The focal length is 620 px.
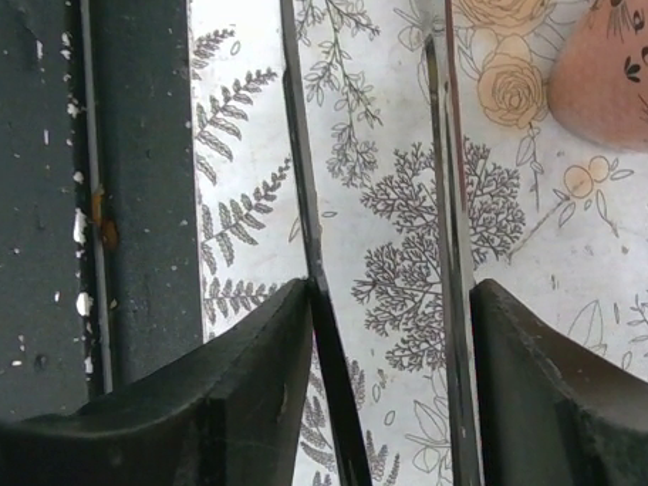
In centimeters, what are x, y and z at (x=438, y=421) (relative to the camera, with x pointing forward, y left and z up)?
(22.0, -4.2, -6.4)

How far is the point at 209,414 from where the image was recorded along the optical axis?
0.075 m

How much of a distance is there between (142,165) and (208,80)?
0.036 meters

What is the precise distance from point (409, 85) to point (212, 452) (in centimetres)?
17.2

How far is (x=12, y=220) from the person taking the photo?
20.9cm

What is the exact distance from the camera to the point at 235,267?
0.215 m

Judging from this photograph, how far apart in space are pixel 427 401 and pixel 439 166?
0.084 meters

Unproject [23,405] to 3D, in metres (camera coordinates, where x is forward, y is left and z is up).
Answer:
(0.210, 0.095, -0.052)

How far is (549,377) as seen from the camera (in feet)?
0.271

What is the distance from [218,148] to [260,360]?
0.428ft

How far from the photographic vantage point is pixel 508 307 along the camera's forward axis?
0.380 feet

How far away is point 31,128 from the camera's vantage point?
209 mm

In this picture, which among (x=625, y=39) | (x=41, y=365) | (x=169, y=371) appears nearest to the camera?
(x=169, y=371)

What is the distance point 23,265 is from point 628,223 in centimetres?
21.4

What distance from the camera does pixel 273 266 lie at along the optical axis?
8.48 inches

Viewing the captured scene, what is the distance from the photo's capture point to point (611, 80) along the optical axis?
0.162 m

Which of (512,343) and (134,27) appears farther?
(134,27)

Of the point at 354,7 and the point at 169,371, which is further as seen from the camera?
the point at 354,7

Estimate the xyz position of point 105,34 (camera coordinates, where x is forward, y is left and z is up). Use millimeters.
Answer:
(211, 72, 70)

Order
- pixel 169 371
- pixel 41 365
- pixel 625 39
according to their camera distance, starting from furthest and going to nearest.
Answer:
pixel 41 365, pixel 625 39, pixel 169 371

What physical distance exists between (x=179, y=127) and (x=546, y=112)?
0.132 metres

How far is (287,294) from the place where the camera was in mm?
131
